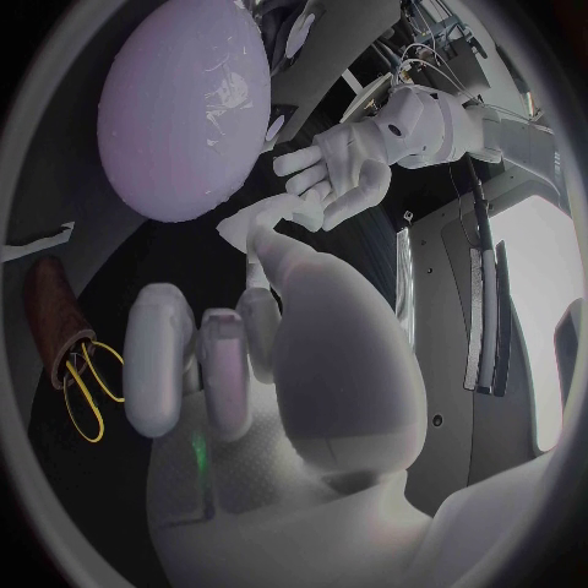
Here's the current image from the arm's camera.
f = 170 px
From where the picture was taken, the spot at pixel [186, 208] is about 0.114 meters away.
Measured from the camera, the farther of the spot at pixel [244, 164] and the spot at pixel [175, 181] is the spot at pixel [244, 164].
The spot at pixel [213, 175] appears at a camera distance of 0.103 meters.
